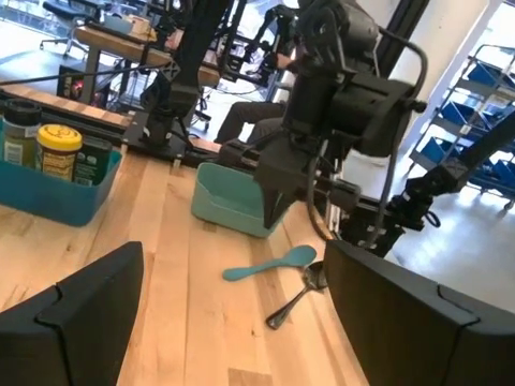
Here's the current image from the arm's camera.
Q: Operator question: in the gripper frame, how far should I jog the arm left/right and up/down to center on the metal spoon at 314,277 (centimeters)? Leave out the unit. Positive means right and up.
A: 14.3, -22.6
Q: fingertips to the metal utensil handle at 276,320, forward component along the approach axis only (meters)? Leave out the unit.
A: 0.242
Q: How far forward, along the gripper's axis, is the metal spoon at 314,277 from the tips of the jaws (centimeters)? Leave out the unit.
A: 33.6
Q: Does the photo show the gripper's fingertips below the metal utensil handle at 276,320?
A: no
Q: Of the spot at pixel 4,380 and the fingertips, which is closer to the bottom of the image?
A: the spot at pixel 4,380
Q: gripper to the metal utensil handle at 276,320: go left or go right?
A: right
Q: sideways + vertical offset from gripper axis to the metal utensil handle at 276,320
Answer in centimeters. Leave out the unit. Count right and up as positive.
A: 7.0, -22.4
